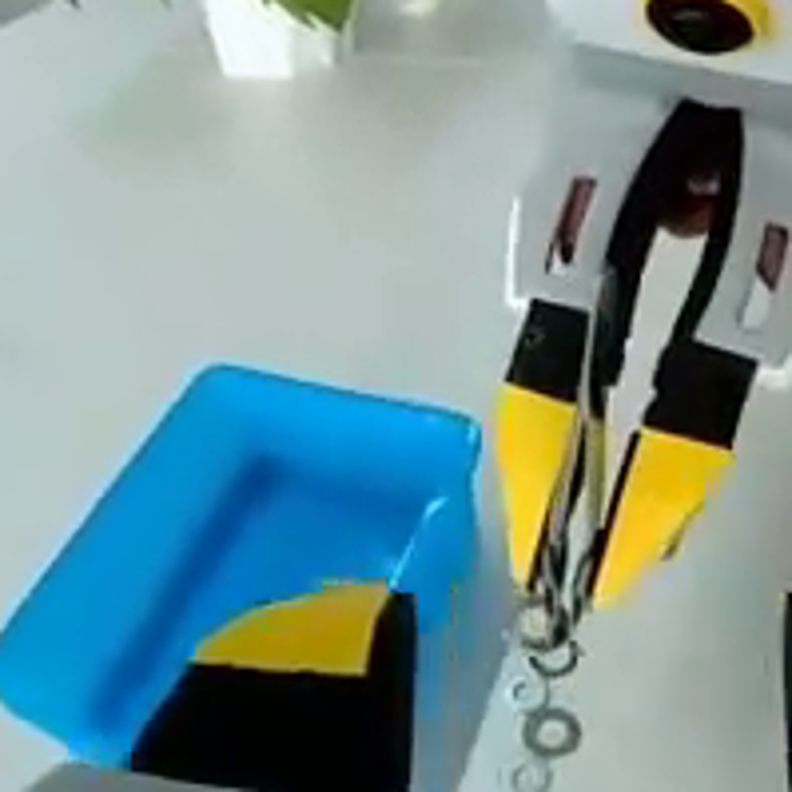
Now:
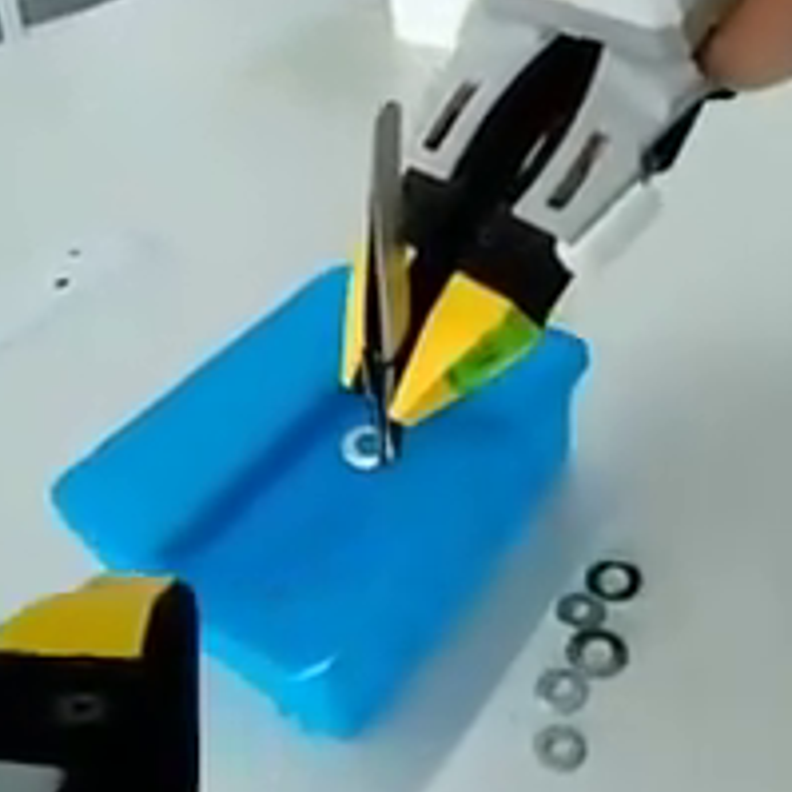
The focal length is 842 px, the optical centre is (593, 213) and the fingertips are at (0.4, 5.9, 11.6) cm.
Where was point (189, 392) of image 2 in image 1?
[93, 528]
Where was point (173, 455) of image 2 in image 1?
[89, 606]
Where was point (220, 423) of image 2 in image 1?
[125, 562]
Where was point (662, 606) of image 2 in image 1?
[609, 676]
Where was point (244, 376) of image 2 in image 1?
[138, 508]
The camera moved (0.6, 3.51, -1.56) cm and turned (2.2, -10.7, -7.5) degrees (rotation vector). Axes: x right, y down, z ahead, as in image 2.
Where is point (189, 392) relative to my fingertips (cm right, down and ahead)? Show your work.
In image 1: (93, 528)
Lens distortion: too large to triangulate
Estimated depth ≈ 27.3 cm
Right of the camera ≈ -14.6 cm
Down from the camera ≈ 6.4 cm
From the fingertips = (right, down, depth) - fingertips = (-14.6, 6.4, 27.3) - (0.4, 5.9, 11.6) = (-15.0, 0.5, 15.7) cm
Is that point where the fingertips would close? no
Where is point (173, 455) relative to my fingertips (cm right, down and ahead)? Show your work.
In image 1: (89, 606)
Lens distortion: too large to triangulate
Estimated depth ≈ 26.7 cm
Right of the camera ≈ -15.1 cm
Down from the camera ≈ 8.7 cm
From the fingertips = (right, down, depth) - fingertips = (-15.1, 8.7, 26.7) - (0.4, 5.9, 11.6) = (-15.5, 2.8, 15.1) cm
Is that point where the fingertips would close? no
